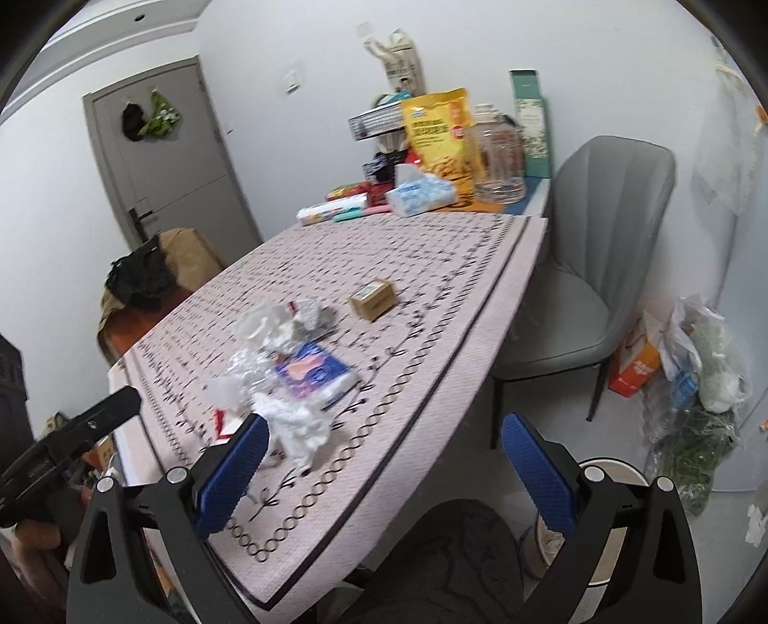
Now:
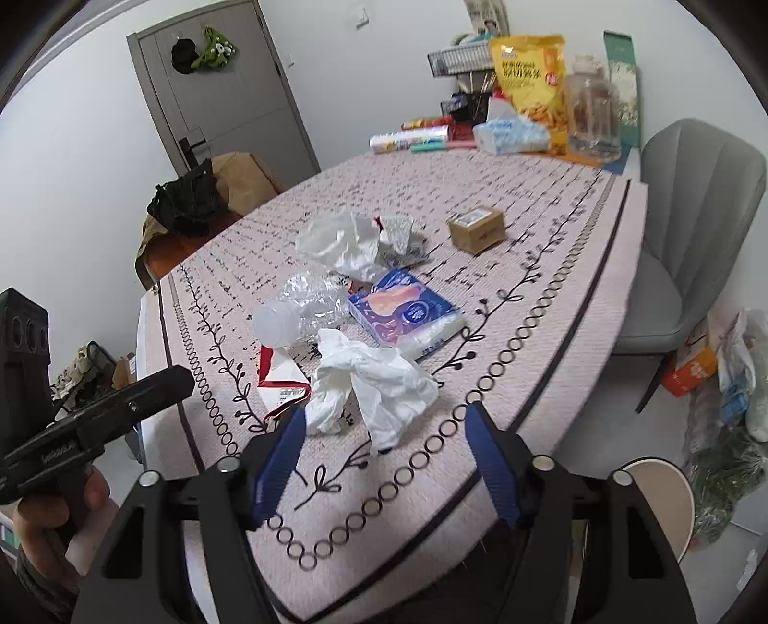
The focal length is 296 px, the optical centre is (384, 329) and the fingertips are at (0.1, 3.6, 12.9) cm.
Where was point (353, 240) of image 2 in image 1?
[274, 323]
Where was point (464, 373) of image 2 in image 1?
[358, 414]
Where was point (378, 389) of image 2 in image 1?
[291, 430]
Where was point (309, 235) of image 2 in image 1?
[242, 322]
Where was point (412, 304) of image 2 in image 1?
[317, 368]
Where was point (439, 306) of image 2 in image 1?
[337, 368]
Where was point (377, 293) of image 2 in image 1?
[293, 362]
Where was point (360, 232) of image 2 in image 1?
[279, 316]
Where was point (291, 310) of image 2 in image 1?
[235, 381]
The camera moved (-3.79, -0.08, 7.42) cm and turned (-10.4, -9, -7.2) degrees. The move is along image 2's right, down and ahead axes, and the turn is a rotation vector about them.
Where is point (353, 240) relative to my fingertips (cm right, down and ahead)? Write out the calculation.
Same point in image 1: (274, 323)
Lens distortion: too large to triangulate
Estimated depth ~ 22.4 cm
Right of the camera ~ -2.4 cm
Down from the camera ~ -7.0 cm
From the fingertips = (right, down, depth) - fingertips = (-2.4, -7.0, 22.4) - (0.1, 3.6, 12.9) = (-2.5, -10.6, 9.5) cm
Is that point where the fingertips would close? no
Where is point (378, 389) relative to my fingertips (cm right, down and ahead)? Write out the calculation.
Same point in image 1: (291, 430)
Lens distortion: too large to triangulate
Estimated depth ~ 14.0 cm
Right of the camera = (x - centre x) * depth / focal length = (378 - 384) * 14.0 / 296 = -0.3 cm
Down from the camera = (y - centre y) * depth / focal length = (389 - 329) * 14.0 / 296 = 2.8 cm
From the fingertips = (right, down, depth) - fingertips = (-0.3, 2.8, 14.0) - (0.1, 3.6, 12.9) = (-0.4, -0.8, 1.1) cm
Is that point where the fingertips would close? maybe
